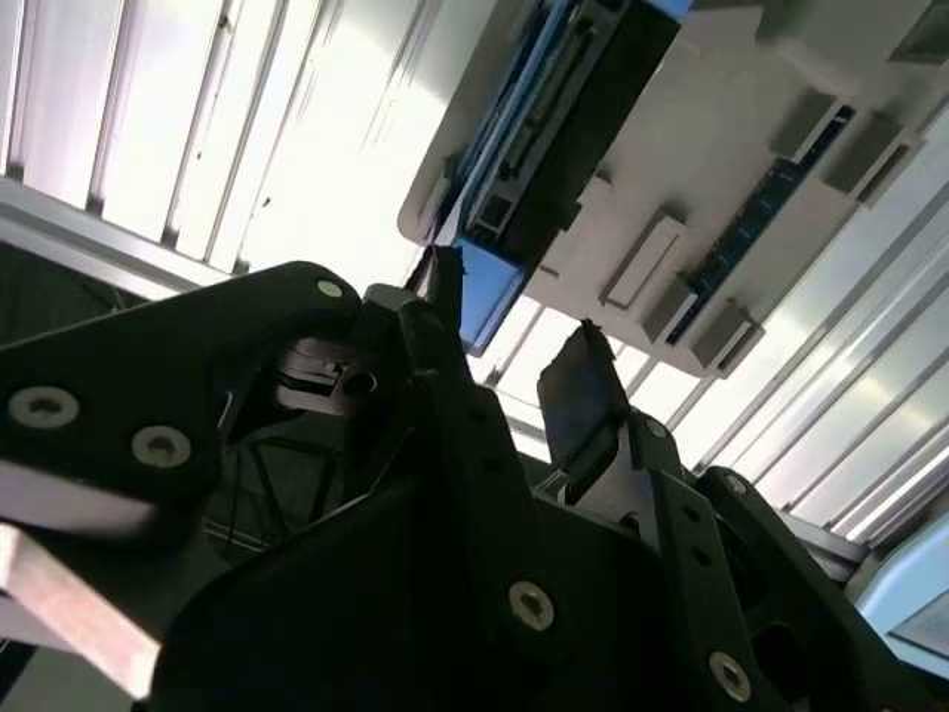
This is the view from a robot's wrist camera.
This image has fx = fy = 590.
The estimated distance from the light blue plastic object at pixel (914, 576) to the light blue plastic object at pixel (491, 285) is 42.7 cm.
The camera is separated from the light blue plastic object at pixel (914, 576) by 40.6 cm.
